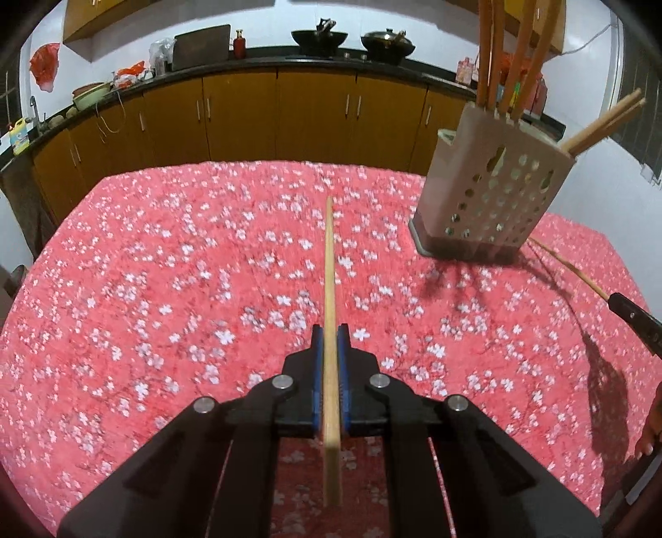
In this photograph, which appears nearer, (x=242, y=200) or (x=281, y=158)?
(x=242, y=200)

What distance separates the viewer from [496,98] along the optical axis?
108 mm

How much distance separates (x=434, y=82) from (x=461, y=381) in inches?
53.91

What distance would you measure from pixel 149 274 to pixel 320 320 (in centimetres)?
15.1

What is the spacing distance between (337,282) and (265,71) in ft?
3.922

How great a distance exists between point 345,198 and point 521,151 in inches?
7.40

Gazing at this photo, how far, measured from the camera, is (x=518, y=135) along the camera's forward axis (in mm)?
125

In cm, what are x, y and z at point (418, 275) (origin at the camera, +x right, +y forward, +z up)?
(7.5, 20.7, -0.4)

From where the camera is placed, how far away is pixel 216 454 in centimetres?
4.8

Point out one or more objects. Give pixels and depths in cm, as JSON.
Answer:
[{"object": "table", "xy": [165, 269], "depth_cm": 18.3}]

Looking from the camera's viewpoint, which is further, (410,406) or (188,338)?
(188,338)

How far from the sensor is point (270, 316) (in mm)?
167

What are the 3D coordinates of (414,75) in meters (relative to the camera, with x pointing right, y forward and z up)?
(0.416, 0.927, 0.958)

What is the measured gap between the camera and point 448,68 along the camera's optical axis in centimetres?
124.1

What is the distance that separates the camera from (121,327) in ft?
0.464

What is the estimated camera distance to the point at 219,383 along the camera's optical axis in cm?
13.2

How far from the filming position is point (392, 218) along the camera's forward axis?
0.843 feet
